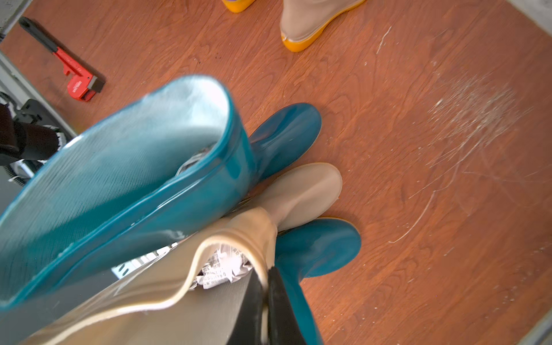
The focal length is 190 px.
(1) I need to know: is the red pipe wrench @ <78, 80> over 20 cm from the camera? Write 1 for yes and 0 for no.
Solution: 1
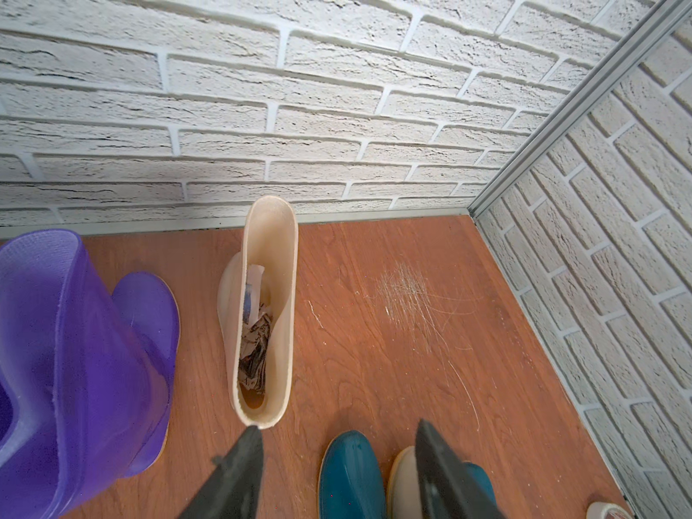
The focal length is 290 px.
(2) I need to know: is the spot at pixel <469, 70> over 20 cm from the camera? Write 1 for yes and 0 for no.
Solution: 1
